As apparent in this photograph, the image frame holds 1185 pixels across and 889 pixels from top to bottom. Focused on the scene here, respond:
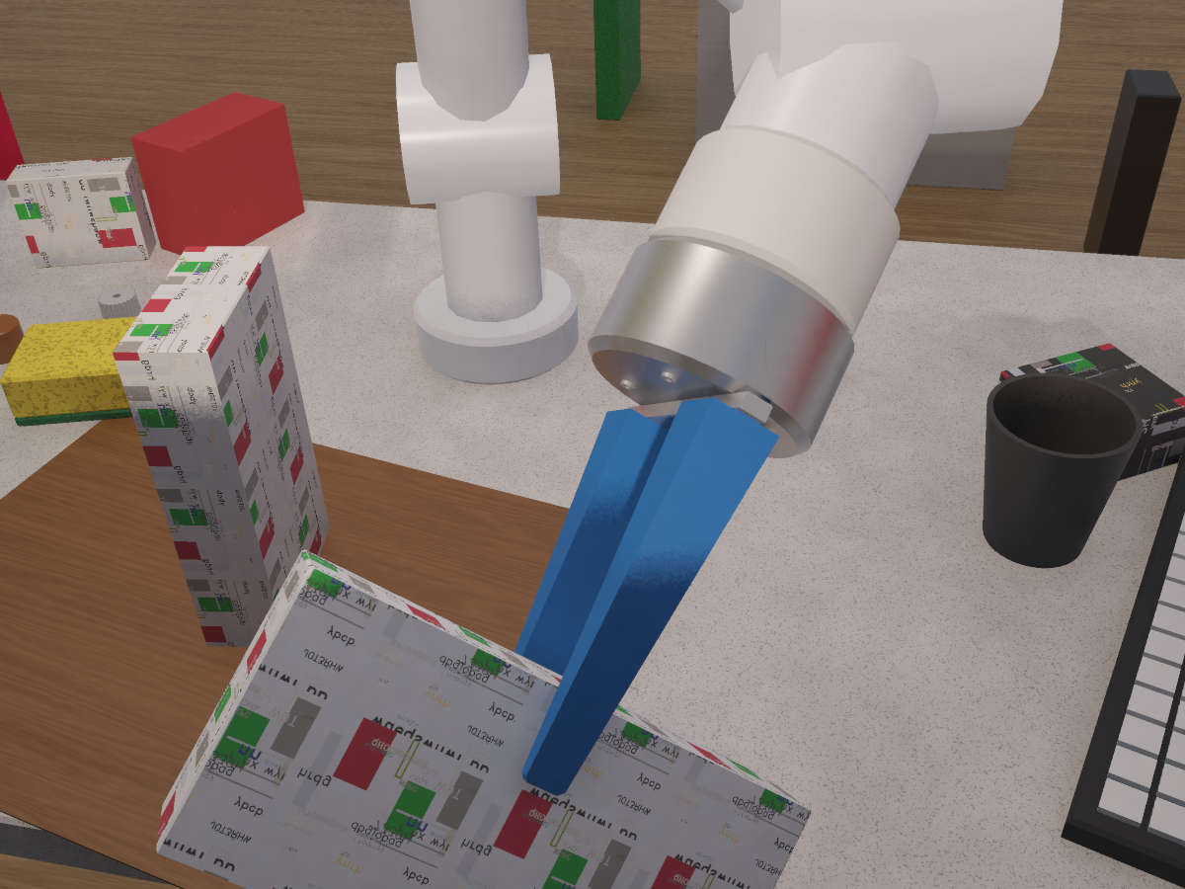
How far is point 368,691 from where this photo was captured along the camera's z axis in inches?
12.65

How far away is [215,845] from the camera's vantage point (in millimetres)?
312

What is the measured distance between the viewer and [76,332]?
2.466 feet

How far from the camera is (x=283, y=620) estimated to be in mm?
314

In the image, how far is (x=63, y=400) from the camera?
0.722m

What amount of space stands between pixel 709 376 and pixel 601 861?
0.144 meters

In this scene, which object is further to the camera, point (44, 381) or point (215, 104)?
point (215, 104)

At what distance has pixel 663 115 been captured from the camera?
3.590m

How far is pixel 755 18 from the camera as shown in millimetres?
394

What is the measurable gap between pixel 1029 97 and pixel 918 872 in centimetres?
29.5

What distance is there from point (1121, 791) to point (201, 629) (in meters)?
0.414

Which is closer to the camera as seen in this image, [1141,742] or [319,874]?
[319,874]

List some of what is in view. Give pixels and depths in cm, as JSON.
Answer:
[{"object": "cup", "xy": [1046, 485], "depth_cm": 56.6}]

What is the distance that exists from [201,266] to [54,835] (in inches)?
9.91

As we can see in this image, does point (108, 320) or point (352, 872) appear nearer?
point (352, 872)

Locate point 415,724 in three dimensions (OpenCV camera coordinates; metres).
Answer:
(-0.049, 0.077, 0.326)

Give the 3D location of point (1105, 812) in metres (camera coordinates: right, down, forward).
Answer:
(0.204, 0.146, 0.470)

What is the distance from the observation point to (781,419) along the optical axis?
1.140 ft
